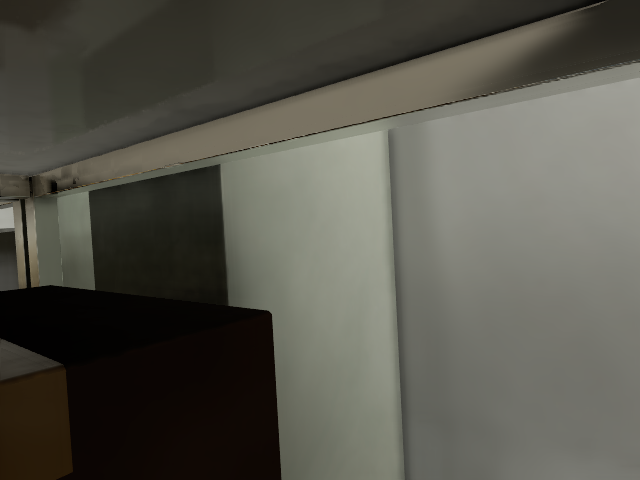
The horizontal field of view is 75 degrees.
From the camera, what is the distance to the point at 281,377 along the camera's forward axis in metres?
0.557

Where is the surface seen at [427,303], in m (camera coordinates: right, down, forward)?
(0.205, 0.121, 0.795)

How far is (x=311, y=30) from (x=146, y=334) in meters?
0.189

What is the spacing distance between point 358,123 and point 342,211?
39.1 cm

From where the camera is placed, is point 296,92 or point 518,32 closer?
point 518,32

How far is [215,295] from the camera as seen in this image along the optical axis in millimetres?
501

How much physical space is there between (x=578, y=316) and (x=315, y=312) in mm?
409

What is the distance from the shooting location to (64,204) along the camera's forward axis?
1706 millimetres

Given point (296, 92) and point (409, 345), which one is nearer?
point (296, 92)

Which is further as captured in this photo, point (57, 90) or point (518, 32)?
point (57, 90)

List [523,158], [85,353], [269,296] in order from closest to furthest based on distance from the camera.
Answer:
[85,353] → [269,296] → [523,158]

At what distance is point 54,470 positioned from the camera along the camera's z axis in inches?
6.98

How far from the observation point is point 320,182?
63.8 centimetres

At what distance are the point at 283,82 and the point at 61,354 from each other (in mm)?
219

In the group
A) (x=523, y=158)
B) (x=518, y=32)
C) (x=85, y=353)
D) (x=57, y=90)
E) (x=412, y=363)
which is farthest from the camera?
(x=412, y=363)

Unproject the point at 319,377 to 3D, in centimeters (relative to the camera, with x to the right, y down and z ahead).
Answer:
(-0.1, 20.5, 62.3)

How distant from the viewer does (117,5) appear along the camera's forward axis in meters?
0.190

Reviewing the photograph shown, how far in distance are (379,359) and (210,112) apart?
0.563m

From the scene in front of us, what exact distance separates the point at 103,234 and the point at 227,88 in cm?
45.5

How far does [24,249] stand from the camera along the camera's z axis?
68.7 centimetres

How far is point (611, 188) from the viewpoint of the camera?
614mm

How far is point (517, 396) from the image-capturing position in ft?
2.322

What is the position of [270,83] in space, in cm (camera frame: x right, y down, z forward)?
(-3.6, -11.3, 30.2)
